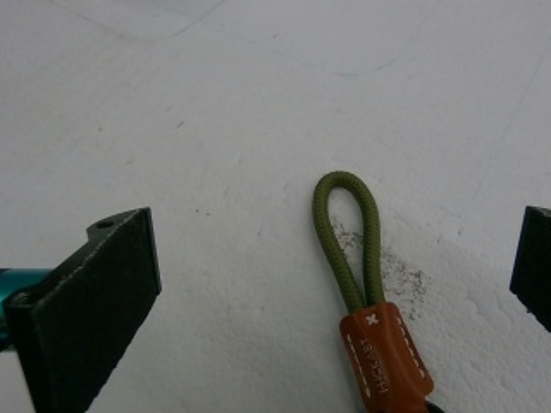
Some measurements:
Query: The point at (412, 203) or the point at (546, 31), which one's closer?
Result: point at (412, 203)
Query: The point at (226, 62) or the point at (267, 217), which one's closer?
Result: point at (267, 217)
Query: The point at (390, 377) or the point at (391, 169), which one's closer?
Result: point at (390, 377)
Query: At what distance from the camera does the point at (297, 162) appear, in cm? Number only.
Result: 18.3
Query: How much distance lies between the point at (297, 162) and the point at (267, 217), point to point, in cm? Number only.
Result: 3.3
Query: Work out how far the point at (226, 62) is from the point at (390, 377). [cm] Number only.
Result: 18.9
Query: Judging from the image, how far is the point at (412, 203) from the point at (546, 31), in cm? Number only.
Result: 15.4
